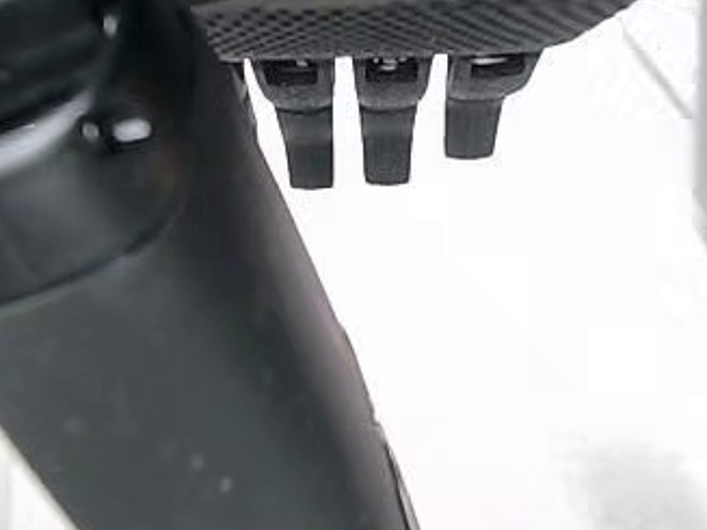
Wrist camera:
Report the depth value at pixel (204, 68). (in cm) 6.9
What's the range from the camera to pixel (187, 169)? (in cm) 6.8
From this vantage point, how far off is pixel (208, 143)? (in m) 0.070
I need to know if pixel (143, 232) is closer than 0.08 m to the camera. yep
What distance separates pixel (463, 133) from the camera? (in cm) 15.0
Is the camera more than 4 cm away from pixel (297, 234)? yep
